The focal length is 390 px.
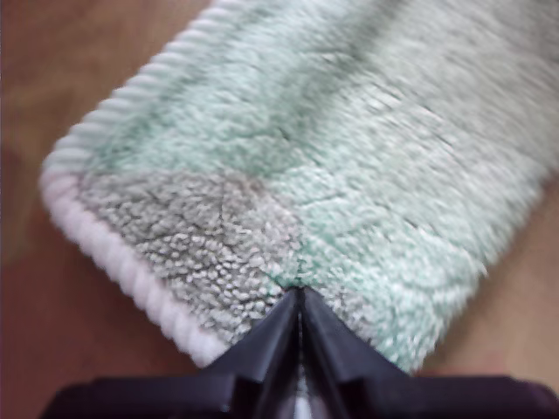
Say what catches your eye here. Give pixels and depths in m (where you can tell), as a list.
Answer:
- towel [349, 157]
- ribbed whitish hem [113, 253]: 0.127 m

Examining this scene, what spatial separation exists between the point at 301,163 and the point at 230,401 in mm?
96

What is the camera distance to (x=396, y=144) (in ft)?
0.468

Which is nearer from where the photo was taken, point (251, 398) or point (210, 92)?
point (251, 398)

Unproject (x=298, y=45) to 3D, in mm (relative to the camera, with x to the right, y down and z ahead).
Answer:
(5, -64, 150)

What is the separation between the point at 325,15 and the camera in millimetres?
152

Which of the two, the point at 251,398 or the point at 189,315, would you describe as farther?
the point at 189,315

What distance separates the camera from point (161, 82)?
0.144m

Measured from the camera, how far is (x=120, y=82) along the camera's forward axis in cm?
14.9

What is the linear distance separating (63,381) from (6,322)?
27 millimetres

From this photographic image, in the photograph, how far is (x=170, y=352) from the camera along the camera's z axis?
0.126 metres

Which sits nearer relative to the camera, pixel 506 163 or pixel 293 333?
pixel 293 333

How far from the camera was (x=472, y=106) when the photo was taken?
14.7 centimetres

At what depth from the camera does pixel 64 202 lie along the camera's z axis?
0.131 metres

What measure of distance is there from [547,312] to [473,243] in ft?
0.102

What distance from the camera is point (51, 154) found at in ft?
0.458

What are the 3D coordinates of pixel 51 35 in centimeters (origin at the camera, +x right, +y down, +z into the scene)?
(-9.1, -6.9, 15.3)

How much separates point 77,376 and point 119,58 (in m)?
0.114
